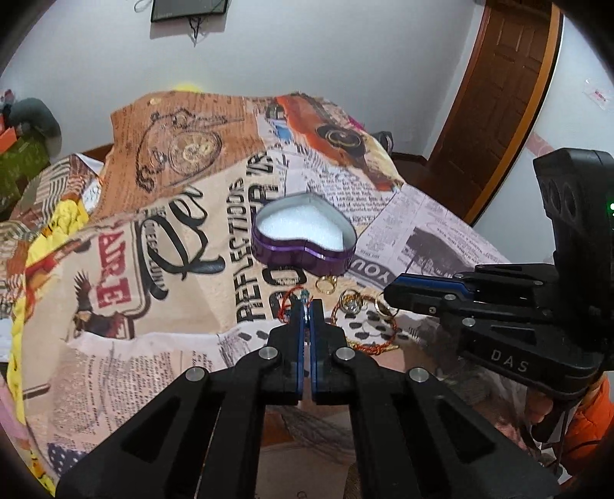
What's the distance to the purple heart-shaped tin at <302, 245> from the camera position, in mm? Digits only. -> 210
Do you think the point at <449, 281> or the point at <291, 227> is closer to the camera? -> point at <449, 281>
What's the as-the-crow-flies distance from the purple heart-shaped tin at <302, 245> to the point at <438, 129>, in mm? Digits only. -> 2226
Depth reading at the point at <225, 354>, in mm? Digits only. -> 150
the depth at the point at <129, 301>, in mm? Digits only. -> 174
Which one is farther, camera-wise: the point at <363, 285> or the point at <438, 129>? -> point at <438, 129>
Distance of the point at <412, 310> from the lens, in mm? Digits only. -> 134
